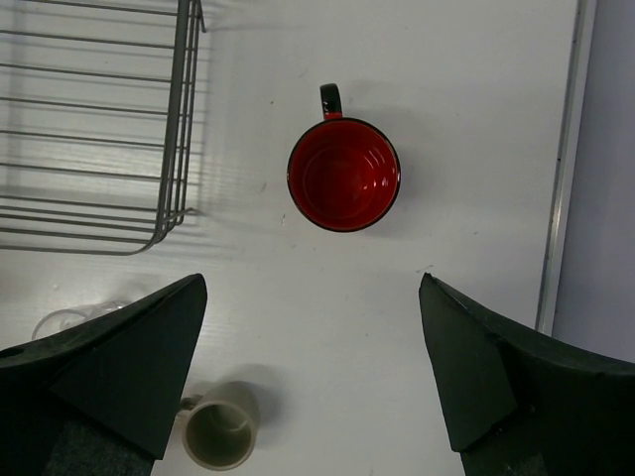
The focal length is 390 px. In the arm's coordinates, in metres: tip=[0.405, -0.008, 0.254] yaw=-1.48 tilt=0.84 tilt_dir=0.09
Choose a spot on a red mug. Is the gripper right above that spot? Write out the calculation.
Red mug: pixel (342, 169)
Going straight down, the gripper lands at: (322, 244)
Offset right in the image: about 0.020 m
Offset up in the image: about 0.075 m
Image right, in the arm's axes = (cos(yaw), sin(yaw)) = (cos(-1.48), sin(-1.48)) = (0.091, -0.996)
Image up, in the arm's axes = (-sin(yaw), cos(yaw)) = (0.996, 0.091)
Move = offset right * image right + offset up * image up = 0.020 * (0.091, -0.996) + 0.075 * (0.996, 0.091) = (0.077, -0.013) m
New position = tip + move = (0.405, -0.008) + (0.077, -0.013) = (0.482, -0.021) m
Length of the move = sqrt(0.077^2 + (-0.013)^2) = 0.078 m
Lined up (within 0.02 m)? 0.078 >= 0.02, so no
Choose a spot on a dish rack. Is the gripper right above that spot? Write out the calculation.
Dish rack: pixel (97, 76)
Going straight down, the gripper lands at: (322, 244)
Offset right in the image: about -0.220 m
Offset up in the image: about 0.166 m
Image right, in the arm's axes = (cos(yaw), sin(yaw)) = (cos(-1.48), sin(-1.48)) = (0.091, -0.996)
Image up, in the arm's axes = (-sin(yaw), cos(yaw)) = (0.996, 0.091)
Move = offset right * image right + offset up * image up = -0.220 * (0.091, -0.996) + 0.166 * (0.996, 0.091) = (0.145, 0.234) m
New position = tip + move = (0.405, -0.008) + (0.145, 0.234) = (0.550, 0.226) m
Length of the move = sqrt(0.145^2 + 0.234^2) = 0.275 m
Lined up (within 0.02 m)? 0.275 >= 0.02, so no
